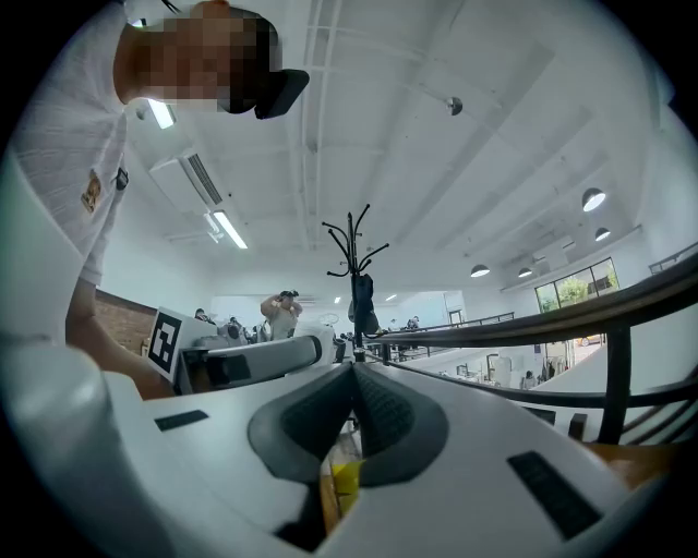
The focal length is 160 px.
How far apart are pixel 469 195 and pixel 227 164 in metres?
5.158

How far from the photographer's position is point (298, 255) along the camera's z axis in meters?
4.723

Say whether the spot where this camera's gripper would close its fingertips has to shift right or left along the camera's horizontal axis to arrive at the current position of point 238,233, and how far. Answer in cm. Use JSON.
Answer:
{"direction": "left", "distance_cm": 227.3}

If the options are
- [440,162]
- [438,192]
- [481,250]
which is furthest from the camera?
[481,250]

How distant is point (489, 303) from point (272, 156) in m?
8.271

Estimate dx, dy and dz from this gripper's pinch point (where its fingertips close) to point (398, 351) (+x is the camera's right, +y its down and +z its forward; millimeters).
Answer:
(1690, 2431, 5171)

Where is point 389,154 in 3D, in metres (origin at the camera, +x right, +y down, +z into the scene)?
(0.710, -2.219, 2.456)

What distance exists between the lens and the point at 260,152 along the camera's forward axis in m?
2.072

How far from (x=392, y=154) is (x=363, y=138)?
579 mm

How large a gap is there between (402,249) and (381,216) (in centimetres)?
163.5

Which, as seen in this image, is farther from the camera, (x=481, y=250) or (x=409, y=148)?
(x=481, y=250)

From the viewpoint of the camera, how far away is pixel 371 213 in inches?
152.01

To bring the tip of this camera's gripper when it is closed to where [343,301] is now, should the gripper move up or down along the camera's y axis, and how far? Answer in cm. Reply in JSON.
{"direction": "down", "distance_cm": 60.0}

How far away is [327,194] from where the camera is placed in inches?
126.78

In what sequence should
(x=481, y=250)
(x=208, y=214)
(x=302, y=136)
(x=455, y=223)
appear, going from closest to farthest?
(x=302, y=136), (x=208, y=214), (x=455, y=223), (x=481, y=250)

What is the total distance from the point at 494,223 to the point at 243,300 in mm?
8093

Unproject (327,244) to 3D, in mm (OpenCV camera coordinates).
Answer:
(-647, -1025, 4750)

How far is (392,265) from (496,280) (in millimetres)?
4897

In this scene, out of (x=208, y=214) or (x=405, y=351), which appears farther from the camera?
(x=405, y=351)

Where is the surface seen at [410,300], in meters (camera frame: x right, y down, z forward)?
(2.114, 0.724, 5.490)

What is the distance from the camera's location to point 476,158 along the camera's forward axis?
7.695ft

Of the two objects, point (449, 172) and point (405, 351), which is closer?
point (449, 172)

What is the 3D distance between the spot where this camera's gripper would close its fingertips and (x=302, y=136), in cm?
275.2

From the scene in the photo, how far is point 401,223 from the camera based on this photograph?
14.068ft

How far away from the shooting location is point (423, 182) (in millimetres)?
3072

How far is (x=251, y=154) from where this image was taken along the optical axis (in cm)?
206.5

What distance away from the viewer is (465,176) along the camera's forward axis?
2772 millimetres
